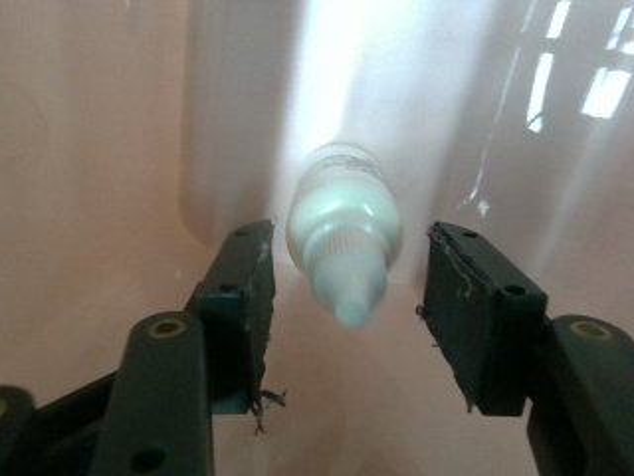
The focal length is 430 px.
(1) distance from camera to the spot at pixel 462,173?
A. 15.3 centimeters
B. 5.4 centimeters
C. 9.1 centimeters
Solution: A.
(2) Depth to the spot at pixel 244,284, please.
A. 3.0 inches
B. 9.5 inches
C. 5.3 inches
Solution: A.
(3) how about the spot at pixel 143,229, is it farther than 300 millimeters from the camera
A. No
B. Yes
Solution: A.
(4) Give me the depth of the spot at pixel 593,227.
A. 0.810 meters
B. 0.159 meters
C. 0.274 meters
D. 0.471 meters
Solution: B.
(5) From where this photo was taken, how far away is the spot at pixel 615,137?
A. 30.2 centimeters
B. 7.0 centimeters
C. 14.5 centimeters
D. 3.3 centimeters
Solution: C.
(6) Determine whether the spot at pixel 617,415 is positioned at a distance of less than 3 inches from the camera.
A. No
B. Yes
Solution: B.
